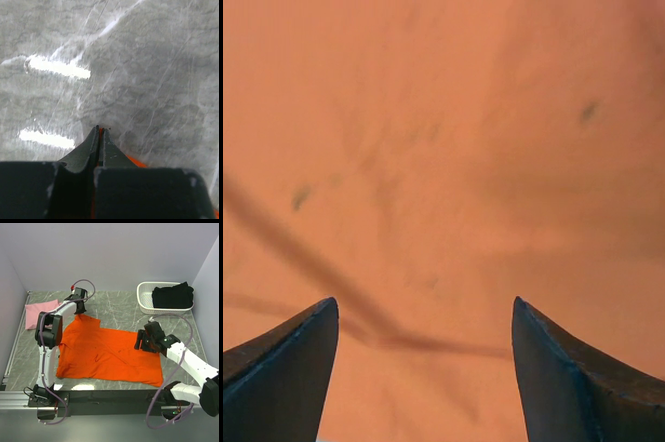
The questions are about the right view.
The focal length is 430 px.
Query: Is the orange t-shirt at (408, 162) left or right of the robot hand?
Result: Left, no doubt.
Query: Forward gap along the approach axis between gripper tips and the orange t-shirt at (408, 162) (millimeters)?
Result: 101 millimeters forward.
